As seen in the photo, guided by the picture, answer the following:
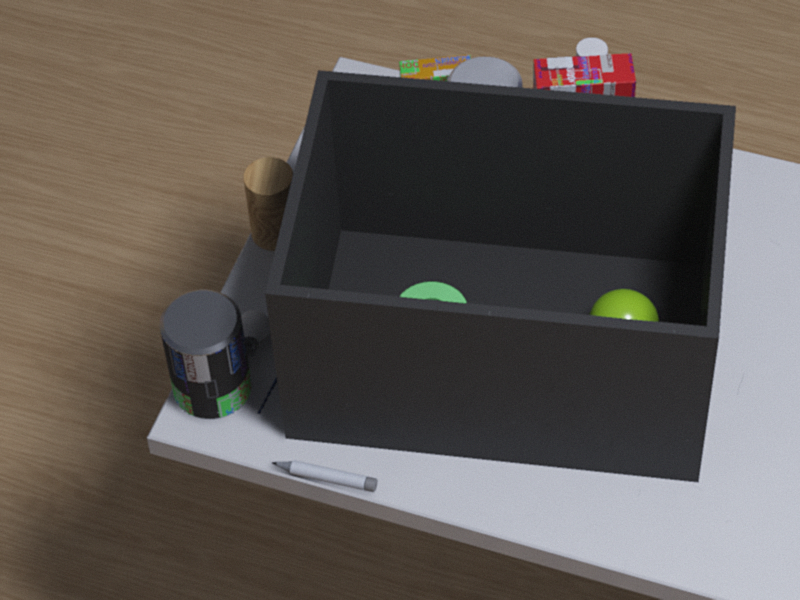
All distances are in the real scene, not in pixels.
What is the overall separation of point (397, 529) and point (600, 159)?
850 mm

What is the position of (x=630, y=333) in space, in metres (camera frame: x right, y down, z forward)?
(0.191, 0.028, 1.748)

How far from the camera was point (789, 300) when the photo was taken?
6.664 ft

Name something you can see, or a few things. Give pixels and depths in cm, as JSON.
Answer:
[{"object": "marker", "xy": [329, 475], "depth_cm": 191.4}]

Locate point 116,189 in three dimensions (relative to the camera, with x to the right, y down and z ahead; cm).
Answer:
(-40.7, -15.8, 303.3)

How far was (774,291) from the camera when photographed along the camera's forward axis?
2.038 meters

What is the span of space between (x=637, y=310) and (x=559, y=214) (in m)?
0.139

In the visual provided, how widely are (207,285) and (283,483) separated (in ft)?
3.314

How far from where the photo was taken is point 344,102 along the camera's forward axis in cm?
194.9

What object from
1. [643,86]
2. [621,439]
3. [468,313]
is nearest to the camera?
[468,313]

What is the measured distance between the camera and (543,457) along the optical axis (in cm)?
191.5

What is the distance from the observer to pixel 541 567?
2.631 m

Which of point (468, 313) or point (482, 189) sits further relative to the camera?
point (482, 189)

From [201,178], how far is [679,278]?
114.7cm

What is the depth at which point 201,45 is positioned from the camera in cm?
320.2

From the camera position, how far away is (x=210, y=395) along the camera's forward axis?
1935 millimetres

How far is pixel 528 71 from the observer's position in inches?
123.84
